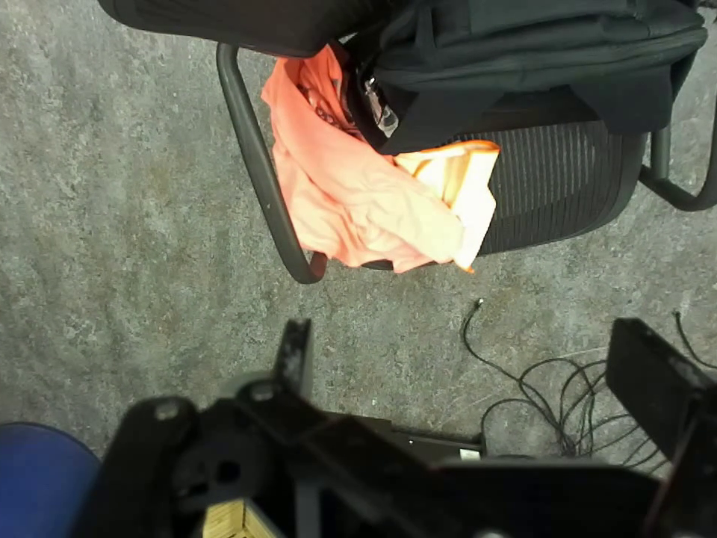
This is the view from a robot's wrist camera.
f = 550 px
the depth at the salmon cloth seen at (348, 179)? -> 83.3 cm
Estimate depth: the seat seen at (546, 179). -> 90.7 cm
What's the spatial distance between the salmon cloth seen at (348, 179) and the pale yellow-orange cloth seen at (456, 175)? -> 17.7 cm
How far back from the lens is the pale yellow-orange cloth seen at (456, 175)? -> 87.6 cm
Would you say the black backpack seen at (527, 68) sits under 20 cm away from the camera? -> no
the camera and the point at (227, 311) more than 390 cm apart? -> no
